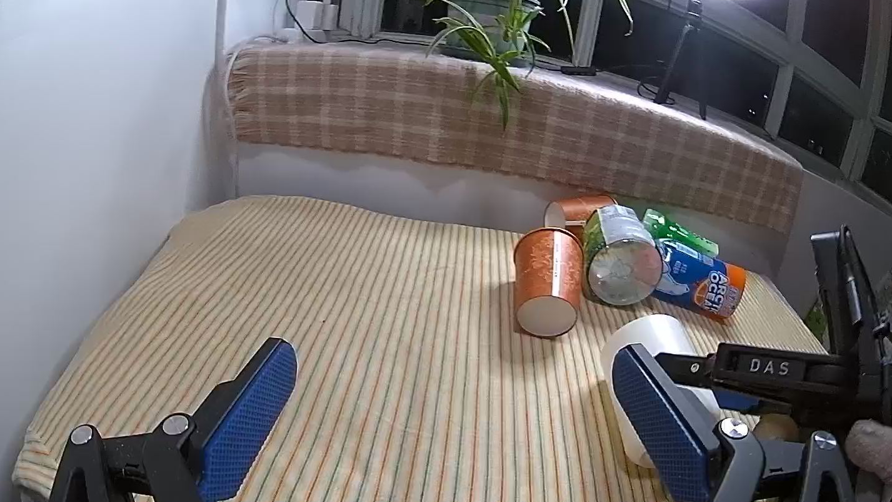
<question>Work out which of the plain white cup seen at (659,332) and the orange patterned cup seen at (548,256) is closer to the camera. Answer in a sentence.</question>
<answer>In this photo, of the plain white cup seen at (659,332) and the orange patterned cup seen at (548,256), the one closer to the camera is the plain white cup.</answer>
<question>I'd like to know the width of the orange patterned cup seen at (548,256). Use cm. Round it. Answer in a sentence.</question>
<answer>To fit around the orange patterned cup seen at (548,256), the fingers should spread 6 cm.</answer>
